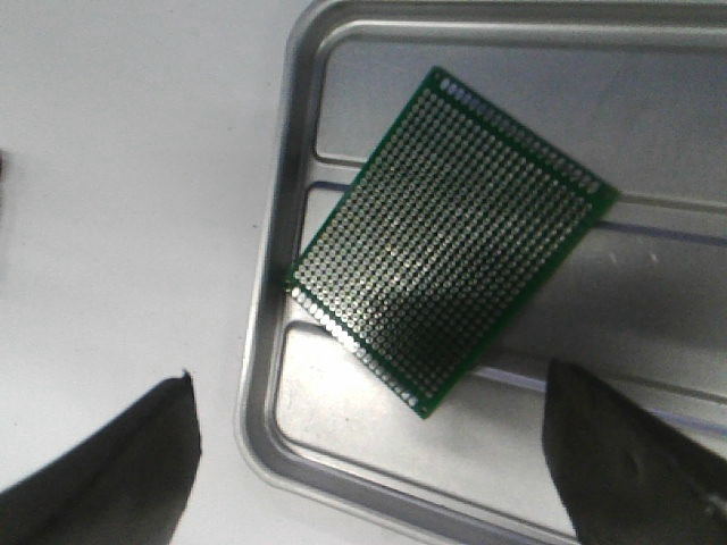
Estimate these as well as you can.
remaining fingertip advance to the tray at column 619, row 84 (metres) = 0.050
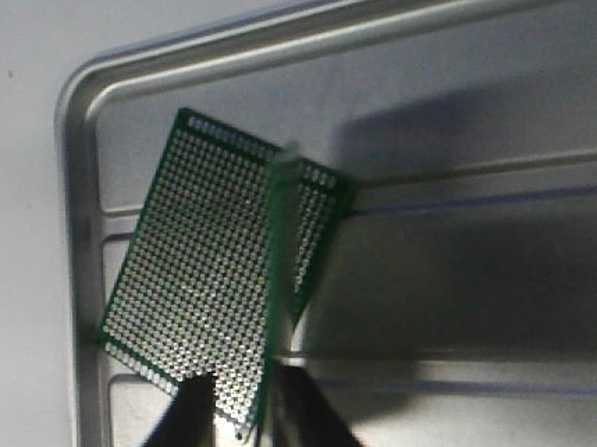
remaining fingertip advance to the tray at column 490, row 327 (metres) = 0.048
